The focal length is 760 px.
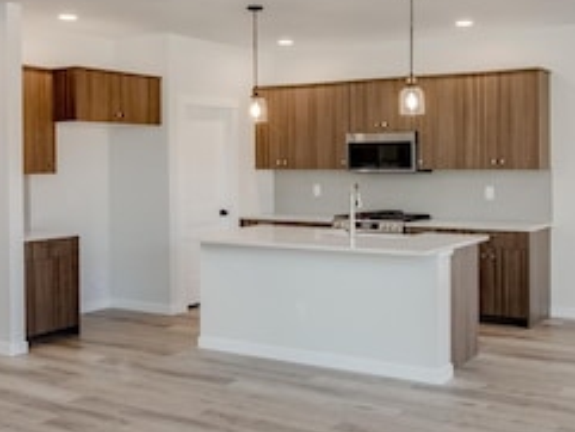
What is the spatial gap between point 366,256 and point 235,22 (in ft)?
8.58

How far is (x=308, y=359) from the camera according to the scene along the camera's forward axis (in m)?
5.44

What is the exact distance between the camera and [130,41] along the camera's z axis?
294 inches

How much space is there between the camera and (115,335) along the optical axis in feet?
21.2

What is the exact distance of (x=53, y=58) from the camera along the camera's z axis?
7.10 meters

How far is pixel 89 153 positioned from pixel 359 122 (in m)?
2.66

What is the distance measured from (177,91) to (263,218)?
163 cm

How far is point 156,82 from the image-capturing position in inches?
283

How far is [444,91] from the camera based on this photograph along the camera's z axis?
6937 millimetres

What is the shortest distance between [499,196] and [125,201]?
3629mm

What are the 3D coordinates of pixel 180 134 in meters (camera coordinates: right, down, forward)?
(-1.02, -0.79, 7.30)

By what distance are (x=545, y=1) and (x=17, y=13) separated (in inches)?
158

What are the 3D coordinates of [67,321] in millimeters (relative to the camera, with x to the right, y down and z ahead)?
(-1798, 849, 6449)

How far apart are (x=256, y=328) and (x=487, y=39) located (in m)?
3.52

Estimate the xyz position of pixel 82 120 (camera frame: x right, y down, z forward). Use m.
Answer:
(-1.76, -0.84, 6.64)

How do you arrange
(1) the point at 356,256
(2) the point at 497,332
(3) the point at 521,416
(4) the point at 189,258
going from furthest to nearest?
(4) the point at 189,258 > (2) the point at 497,332 > (1) the point at 356,256 > (3) the point at 521,416

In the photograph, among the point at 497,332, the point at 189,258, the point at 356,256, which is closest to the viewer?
the point at 356,256

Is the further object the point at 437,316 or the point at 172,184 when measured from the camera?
the point at 172,184

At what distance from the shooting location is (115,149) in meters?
7.59

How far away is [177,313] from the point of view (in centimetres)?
729

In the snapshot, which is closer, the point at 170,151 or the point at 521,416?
the point at 521,416

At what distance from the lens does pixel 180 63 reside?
7.31 metres
